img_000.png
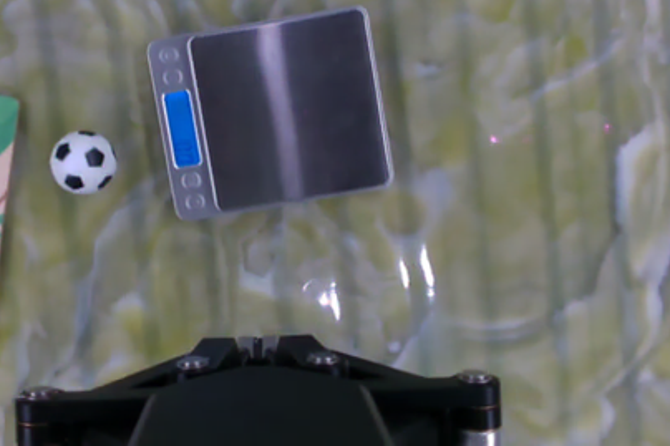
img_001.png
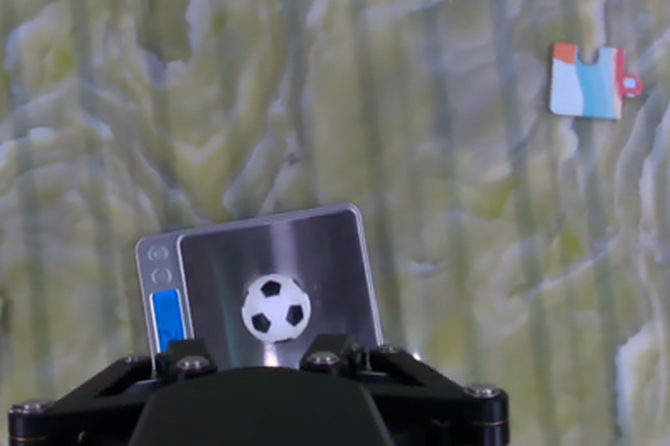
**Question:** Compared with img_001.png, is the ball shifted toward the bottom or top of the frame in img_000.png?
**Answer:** Top

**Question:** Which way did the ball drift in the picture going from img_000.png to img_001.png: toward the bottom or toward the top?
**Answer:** Toward the bottom

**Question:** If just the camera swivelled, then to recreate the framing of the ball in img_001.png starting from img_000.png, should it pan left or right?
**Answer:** Left

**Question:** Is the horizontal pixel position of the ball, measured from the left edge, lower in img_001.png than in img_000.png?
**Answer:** No

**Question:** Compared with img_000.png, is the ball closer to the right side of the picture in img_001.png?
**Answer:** Yes

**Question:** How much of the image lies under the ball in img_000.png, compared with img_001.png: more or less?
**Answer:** More

